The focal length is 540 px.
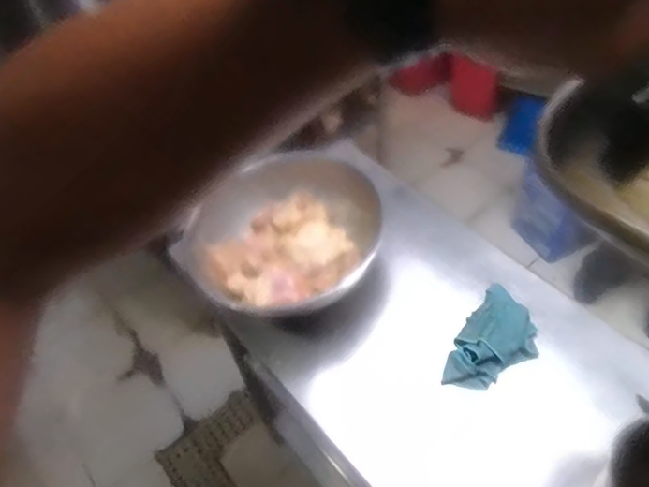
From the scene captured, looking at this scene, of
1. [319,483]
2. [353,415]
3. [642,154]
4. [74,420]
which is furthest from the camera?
[74,420]

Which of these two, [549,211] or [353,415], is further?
[549,211]

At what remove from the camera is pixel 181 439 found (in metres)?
1.706

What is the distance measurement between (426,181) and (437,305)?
145.8 centimetres

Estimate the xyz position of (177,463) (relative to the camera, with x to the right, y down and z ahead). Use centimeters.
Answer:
(-44.2, 66.2, 165.4)

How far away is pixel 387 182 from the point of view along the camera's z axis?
40.65 inches

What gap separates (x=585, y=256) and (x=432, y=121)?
93.9 cm

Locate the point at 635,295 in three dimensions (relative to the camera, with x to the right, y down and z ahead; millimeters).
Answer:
(1036, 173, 1736)

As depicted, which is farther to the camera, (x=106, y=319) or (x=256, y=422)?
(x=106, y=319)

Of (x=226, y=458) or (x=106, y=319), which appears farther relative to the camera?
(x=106, y=319)

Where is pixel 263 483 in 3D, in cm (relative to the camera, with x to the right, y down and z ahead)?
(-17.3, 68.9, 155.8)

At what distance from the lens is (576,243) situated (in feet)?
6.068

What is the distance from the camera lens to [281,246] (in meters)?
0.871

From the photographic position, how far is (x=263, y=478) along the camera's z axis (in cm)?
157.0

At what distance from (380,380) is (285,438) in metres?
0.559

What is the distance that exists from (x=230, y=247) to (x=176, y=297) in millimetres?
1087

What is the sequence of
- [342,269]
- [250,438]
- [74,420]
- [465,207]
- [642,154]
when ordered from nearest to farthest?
[642,154], [342,269], [250,438], [74,420], [465,207]

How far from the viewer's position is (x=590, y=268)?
1.841 meters

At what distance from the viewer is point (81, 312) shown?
6.076 feet

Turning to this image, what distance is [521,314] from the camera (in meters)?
0.787

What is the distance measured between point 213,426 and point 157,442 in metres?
0.207

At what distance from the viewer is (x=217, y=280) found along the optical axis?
0.909 metres

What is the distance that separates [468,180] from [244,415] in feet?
4.814
